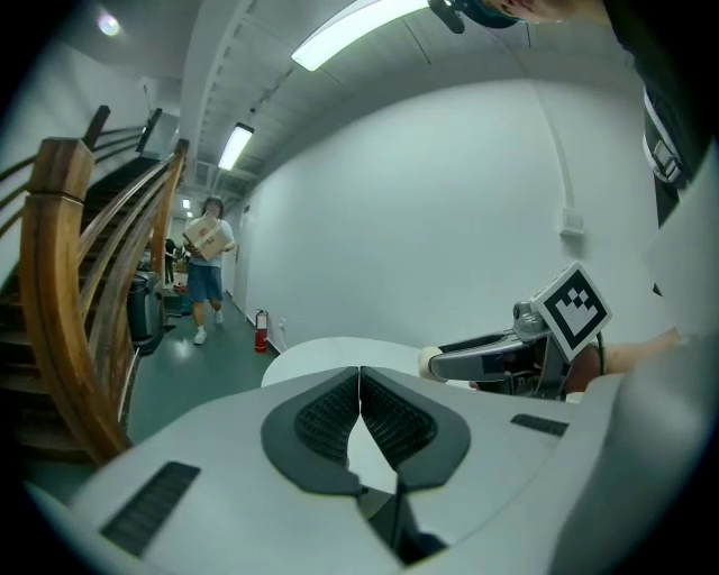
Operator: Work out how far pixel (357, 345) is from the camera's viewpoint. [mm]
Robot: 643 mm
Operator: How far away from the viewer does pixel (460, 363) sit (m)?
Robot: 0.152 m
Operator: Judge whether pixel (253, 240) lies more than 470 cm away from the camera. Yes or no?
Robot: No
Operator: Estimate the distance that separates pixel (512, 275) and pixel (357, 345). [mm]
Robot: 651 mm
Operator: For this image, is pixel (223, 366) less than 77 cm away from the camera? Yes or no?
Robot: No
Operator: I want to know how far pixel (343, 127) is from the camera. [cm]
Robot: 113.5 cm
